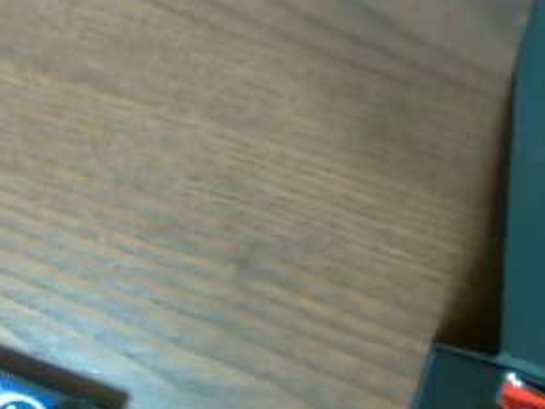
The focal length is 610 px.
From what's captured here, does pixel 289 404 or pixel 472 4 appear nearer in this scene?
pixel 289 404

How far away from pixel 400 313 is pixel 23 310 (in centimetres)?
19.8

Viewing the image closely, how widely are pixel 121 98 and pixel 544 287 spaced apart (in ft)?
0.755

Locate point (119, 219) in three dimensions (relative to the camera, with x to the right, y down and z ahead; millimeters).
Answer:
(-80, 8, 323)

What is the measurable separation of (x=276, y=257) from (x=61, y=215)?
11.5cm

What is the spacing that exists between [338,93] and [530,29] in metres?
0.120

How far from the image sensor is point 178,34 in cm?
33.7

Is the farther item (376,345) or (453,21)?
(453,21)

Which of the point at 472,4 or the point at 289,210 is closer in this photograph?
the point at 289,210

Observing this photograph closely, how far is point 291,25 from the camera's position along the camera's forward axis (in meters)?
0.343

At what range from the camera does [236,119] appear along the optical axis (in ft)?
1.096

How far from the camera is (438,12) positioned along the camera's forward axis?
0.350 m

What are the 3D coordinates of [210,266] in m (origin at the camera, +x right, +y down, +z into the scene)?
(-0.033, 0.033, 0.324)

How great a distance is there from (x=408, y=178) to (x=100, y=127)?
0.169 m

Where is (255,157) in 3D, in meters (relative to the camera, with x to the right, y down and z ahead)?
(-0.009, -0.025, 0.333)

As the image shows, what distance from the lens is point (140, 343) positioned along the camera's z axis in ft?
1.041

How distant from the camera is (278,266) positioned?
32.7cm

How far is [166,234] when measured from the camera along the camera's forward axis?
324 mm

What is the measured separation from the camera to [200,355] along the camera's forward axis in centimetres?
31.9

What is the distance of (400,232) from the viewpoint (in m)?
0.334

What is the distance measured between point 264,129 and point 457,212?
11.5 centimetres
